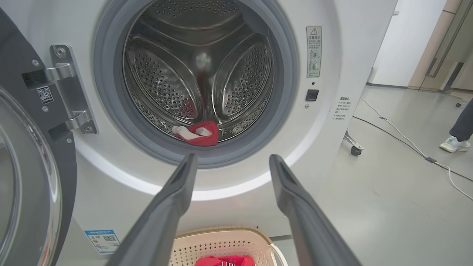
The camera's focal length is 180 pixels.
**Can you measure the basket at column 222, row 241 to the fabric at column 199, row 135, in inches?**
10.4

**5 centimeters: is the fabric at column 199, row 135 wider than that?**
Yes

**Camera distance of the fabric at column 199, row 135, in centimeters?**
40.9

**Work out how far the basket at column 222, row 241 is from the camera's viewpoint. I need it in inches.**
17.3

